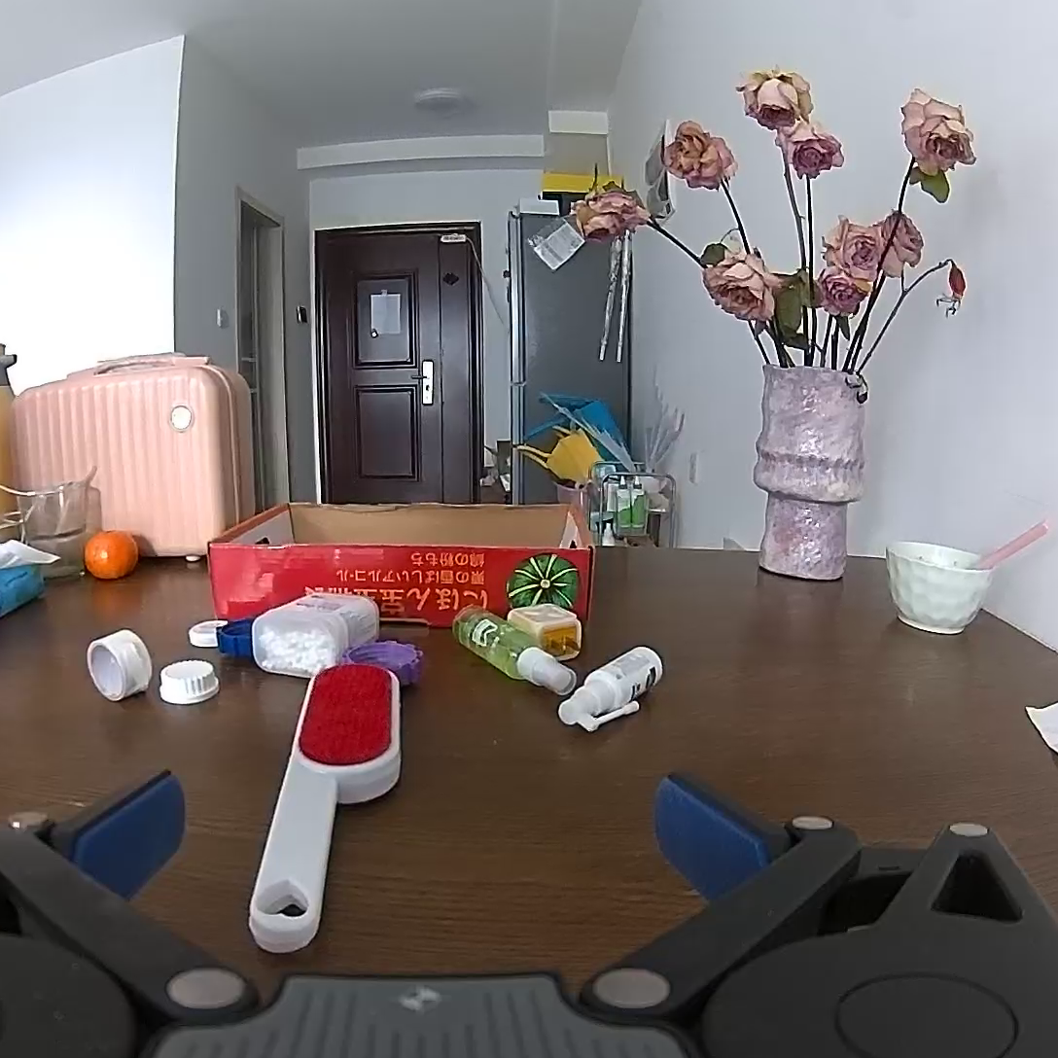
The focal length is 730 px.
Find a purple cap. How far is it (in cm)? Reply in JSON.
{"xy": [411, 656], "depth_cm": 48.5}
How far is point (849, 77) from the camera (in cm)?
77.5
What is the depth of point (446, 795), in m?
0.36
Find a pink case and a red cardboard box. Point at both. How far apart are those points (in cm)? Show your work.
Pink case: at (163, 428), depth ≈ 79.5 cm
Red cardboard box: at (428, 564), depth ≈ 58.4 cm
Difference across the image ≈ 35.4 cm
Depth difference = 79.5 - 58.4 = 21.1 cm
Total distance = √(difference across the image² + depth difference²) = √(35.4² + 21.1²) = 41.2 cm
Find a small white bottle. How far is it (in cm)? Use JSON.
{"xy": [612, 691], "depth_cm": 42.7}
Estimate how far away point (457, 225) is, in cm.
453.5
